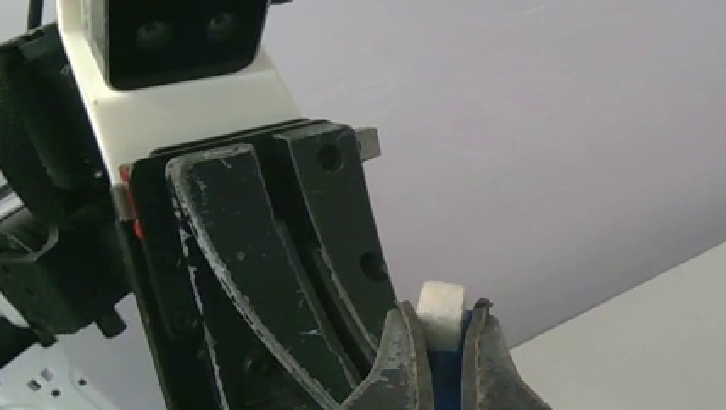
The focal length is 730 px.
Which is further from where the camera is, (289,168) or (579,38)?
(579,38)

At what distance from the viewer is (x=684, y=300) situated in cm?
75.8

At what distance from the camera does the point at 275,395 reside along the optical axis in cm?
20.9

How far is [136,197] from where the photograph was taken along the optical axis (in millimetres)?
196

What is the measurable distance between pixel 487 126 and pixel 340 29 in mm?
188

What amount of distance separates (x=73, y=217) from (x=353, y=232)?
15.1 centimetres

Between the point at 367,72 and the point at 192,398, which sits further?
the point at 367,72

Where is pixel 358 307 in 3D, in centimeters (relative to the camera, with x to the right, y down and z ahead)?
(-0.1, 2.7, 19.5)

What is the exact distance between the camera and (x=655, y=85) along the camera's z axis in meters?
0.815

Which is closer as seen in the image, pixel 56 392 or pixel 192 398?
pixel 192 398

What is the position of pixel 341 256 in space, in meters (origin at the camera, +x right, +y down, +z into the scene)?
(-0.005, 0.014, 0.200)

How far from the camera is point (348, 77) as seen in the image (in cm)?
74.1

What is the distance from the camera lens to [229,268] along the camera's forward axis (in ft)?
0.618

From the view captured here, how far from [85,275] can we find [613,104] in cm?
65.3

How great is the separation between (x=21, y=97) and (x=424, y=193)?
56.5 cm

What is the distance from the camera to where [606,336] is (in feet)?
2.485

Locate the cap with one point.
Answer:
(446,390)

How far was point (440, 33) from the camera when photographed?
0.745m
